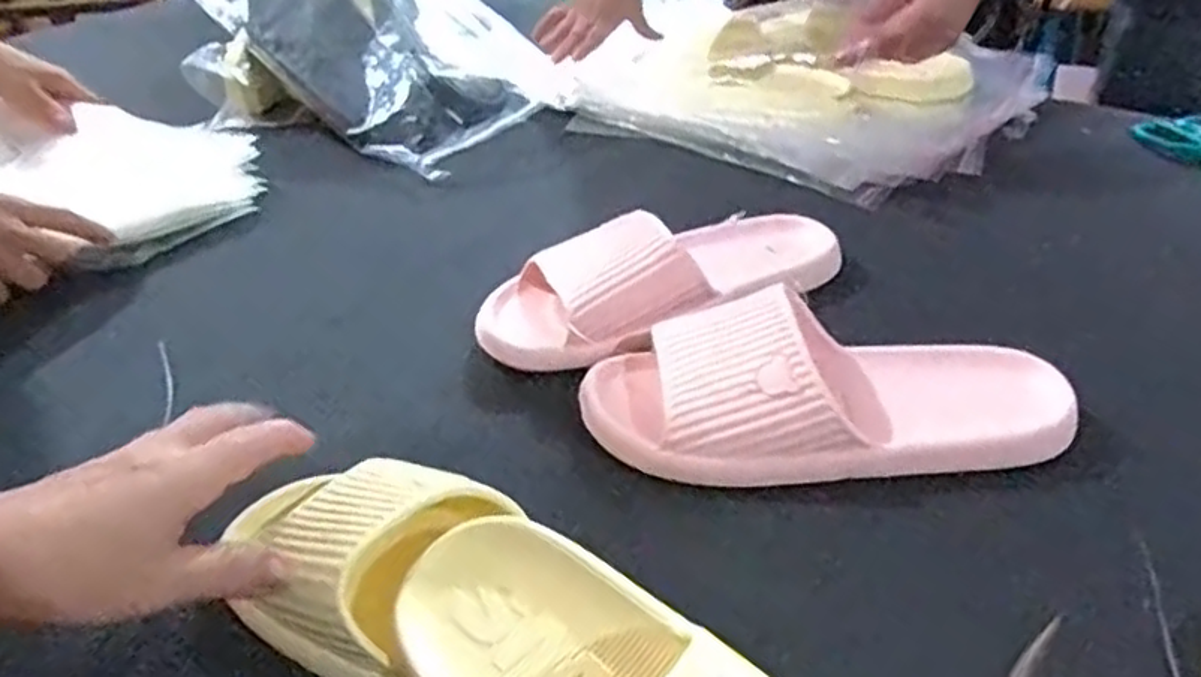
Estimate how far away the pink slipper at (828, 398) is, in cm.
47.5
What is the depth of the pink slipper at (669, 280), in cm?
58.1
